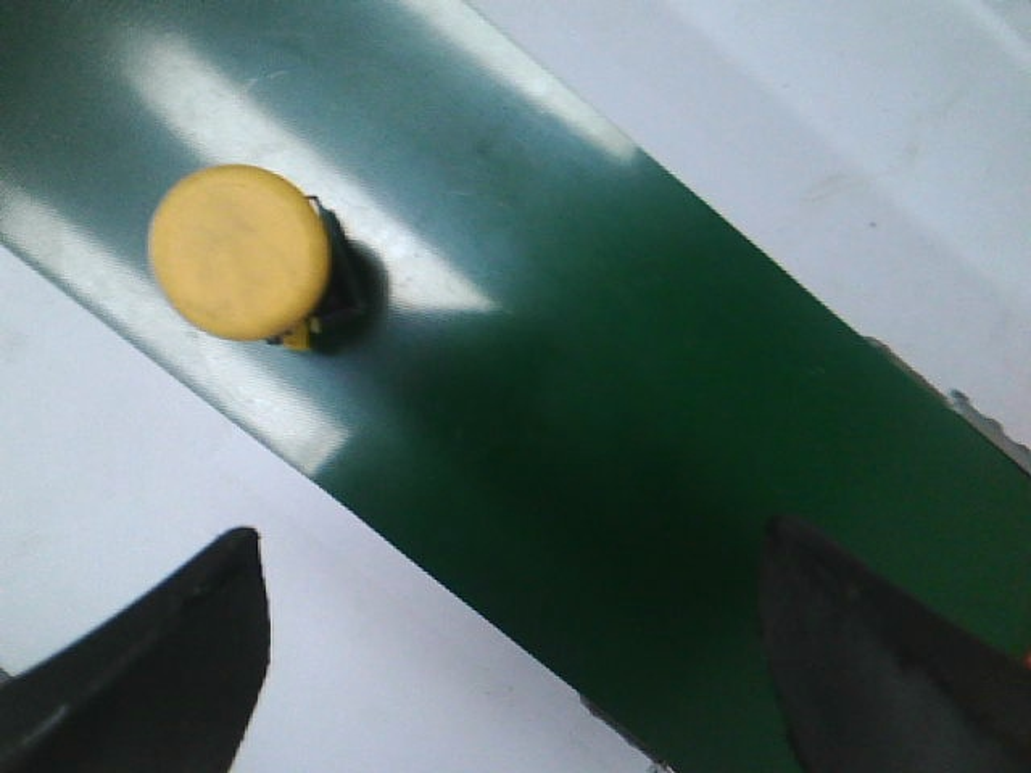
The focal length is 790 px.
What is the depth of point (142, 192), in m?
0.240
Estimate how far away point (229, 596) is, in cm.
9.7
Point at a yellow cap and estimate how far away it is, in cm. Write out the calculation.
Position in the image: (237, 237)
Endpoints: (150, 252), (329, 252)
Size in the image = 329 − 150 = 179 px
Real size ≈ 3.7 cm
Distance from the camera = focal length × real size / size in the image = 790 × 3.7 / 179 = 16.3 cm
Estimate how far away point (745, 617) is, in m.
0.257
